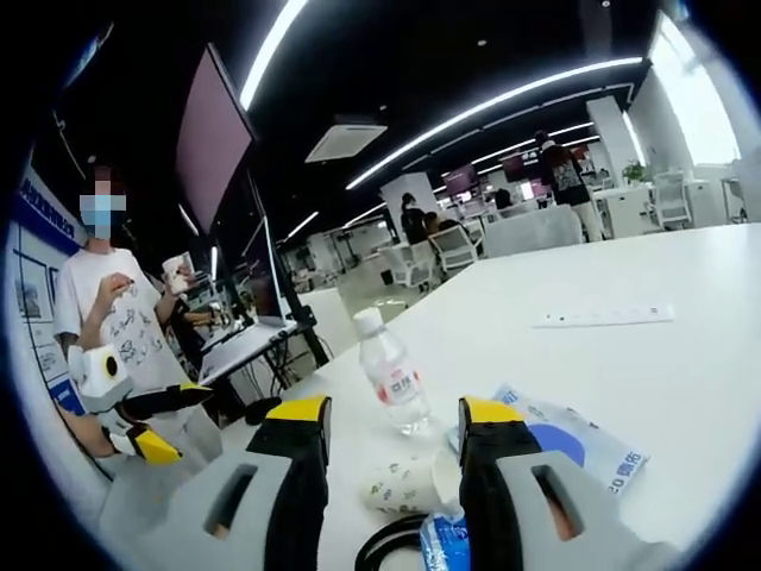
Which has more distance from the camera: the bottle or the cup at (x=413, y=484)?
the bottle
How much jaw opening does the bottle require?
2 in
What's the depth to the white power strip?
15 in
